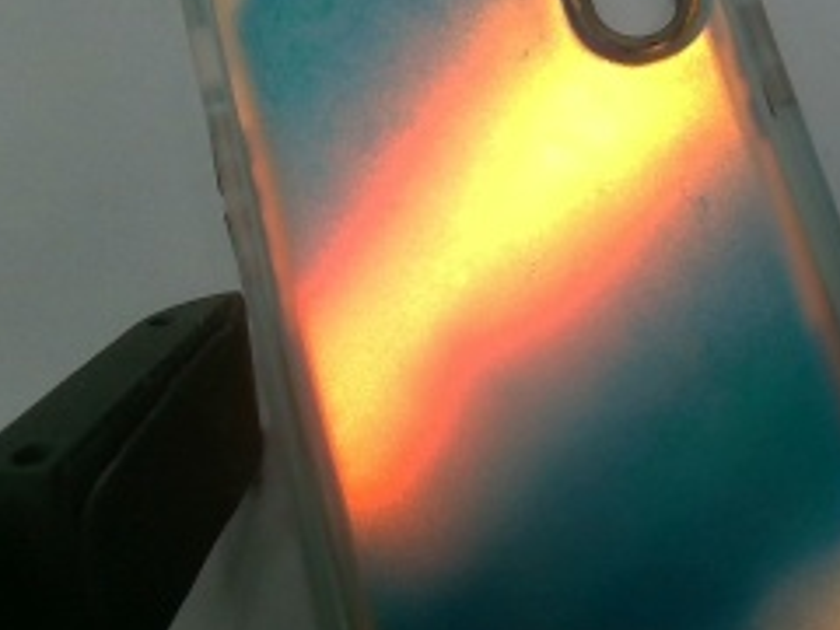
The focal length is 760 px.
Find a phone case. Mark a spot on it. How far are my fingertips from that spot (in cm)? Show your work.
Where the fingertips would meet: pixel (574, 324), depth ≈ 11.2 cm
Phone case: pixel (579, 390), depth ≈ 9.8 cm
Forward = object depth − fingertip depth = 9.8 − 11.2 = -1.4 cm
Right of the fingertips ≈ -0.1 cm
Down from the fingertips ≈ 0.8 cm
Total distance = √(forward² + right² + down²) = √((-1.4)² + (-0.1)² + 0.8²) = 1.6 cm
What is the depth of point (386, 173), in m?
0.104
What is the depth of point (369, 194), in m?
0.103
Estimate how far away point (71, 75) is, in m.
0.107
